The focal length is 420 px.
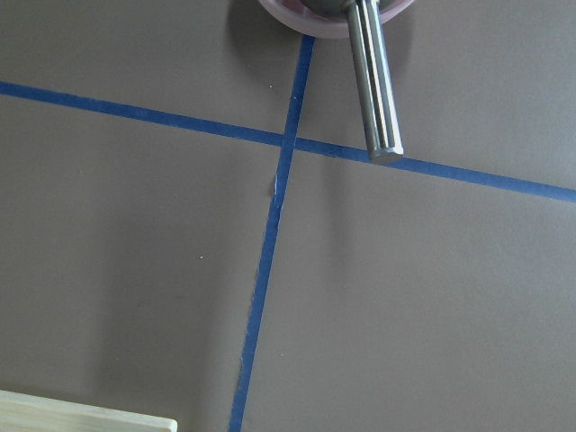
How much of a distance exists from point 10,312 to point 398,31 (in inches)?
15.06

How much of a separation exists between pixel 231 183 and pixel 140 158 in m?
0.07

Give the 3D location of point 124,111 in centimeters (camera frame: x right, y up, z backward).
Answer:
(-13.1, 8.2, -33.1)

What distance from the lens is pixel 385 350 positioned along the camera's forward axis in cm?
33.3

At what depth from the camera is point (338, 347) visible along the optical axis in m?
0.33

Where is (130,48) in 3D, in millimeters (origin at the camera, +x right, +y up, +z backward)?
(-126, 133, -332)

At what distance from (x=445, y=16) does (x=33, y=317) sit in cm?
40.9

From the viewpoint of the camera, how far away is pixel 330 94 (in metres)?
0.34

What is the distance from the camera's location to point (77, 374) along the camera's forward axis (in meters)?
0.33

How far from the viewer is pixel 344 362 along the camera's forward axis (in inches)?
13.08

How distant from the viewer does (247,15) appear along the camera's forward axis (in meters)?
0.33

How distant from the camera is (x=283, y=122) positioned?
0.33 meters

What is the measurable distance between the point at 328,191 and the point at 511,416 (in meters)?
0.23

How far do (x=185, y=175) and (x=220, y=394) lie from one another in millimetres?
177

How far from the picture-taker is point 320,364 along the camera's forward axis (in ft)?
1.09

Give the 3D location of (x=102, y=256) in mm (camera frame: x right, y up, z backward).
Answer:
(-148, -33, -329)

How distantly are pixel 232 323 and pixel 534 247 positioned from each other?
0.25 meters

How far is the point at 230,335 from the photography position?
0.33m
